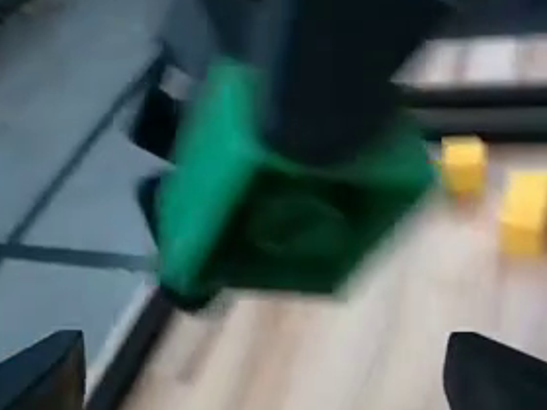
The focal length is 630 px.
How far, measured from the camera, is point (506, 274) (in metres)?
0.482

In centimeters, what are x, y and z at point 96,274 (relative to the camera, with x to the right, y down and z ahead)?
(-55.0, 21.5, 191.0)

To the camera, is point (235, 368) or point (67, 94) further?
point (67, 94)

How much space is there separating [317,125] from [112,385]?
419mm

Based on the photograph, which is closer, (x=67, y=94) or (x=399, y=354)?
(x=399, y=354)

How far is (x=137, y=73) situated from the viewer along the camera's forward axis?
2908mm

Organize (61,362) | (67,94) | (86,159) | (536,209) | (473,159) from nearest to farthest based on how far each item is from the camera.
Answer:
(61,362)
(536,209)
(473,159)
(86,159)
(67,94)

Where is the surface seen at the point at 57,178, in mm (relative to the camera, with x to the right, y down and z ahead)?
(-836, -101, 2388)

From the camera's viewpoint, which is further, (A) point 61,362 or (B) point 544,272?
(B) point 544,272

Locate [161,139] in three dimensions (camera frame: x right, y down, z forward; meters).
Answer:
(-0.038, -0.021, 0.209)

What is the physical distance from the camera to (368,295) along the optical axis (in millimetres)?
493

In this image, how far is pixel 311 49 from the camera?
0.298 ft

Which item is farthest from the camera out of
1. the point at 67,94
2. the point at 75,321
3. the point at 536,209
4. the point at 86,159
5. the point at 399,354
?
the point at 67,94

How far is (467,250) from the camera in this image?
1.665 feet

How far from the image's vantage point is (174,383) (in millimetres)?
467

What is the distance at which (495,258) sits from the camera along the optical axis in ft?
1.623

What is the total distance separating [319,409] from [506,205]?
21.0 centimetres

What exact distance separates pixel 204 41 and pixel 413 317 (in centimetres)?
36.3

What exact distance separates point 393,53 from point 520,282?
1.371 ft

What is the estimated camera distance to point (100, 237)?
6.711 ft

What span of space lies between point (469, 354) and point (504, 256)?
41.9 centimetres

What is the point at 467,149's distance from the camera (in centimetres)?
55.5

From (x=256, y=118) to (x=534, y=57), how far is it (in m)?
0.666
